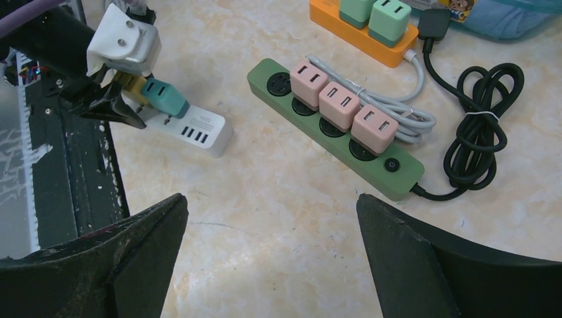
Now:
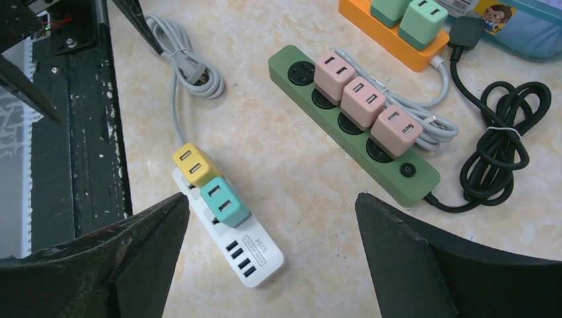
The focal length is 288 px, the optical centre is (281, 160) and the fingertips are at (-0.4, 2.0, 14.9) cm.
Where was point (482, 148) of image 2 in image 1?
[461, 135]
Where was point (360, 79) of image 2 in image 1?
[333, 83]
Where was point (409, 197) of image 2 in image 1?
[397, 191]
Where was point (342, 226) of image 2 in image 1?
[336, 227]
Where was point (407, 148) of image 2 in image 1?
[387, 144]
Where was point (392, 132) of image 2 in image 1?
[369, 131]
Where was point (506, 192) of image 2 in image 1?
[490, 174]
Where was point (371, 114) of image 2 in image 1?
[347, 116]
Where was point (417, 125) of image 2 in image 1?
[393, 121]
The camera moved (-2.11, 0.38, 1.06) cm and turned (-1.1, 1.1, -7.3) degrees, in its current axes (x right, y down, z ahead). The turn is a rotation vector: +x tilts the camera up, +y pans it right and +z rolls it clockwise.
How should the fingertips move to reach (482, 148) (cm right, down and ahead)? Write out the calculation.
Same point in image 1: (461, 135)
Lens distortion: small
With the camera's turn undone = (461, 135) rotated by (1.1, -1.1, 7.3) degrees = (456, 152)
Disparity in x = 456 − 482 = -26 px
Pixels from centre = 456 − 281 = 175 px
Depth = (focal length × move right − pixels from centre × move ahead) / disparity = (288 × (-2.11) − 175 × 1.06) / (-26) = (-607.68 − 185.5) / (-26) = -793.18 / (-26) = 30.5 cm
Right of the camera ≈ 21.6 cm
Down from the camera ≈ -1.3 cm
Offset = (right, down, depth) − fingertips = (21.6, -1.3, 30.5) − (-0.4, 2.0, 14.9) = (22.0, -3.3, 15.6) cm
Is that point where the fingertips would close? no
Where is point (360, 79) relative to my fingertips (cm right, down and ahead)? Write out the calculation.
Same point in image 1: (333, 83)
Lens distortion: small
With the camera's turn undone = (333, 83) rotated by (1.1, -1.1, 7.3) degrees = (337, 84)
Disparity in x = 337 − 360 = -23 px
Pixels from centre = 337 − 281 = 56 px
Depth = (focal length × move right − pixels from centre × move ahead) / disparity = (288 × (-2.11) − 56 × 1.06) / (-23) = (-607.68 − 59.36) / (-23) = -667.04 / (-23) = 29.0 cm
Right of the camera ≈ 8.0 cm
Down from the camera ≈ -8.3 cm
Offset = (right, down, depth) − fingertips = (8.0, -8.3, 29.0) − (-0.4, 2.0, 14.9) = (8.4, -10.3, 14.1) cm
Is that point where the fingertips would close? no
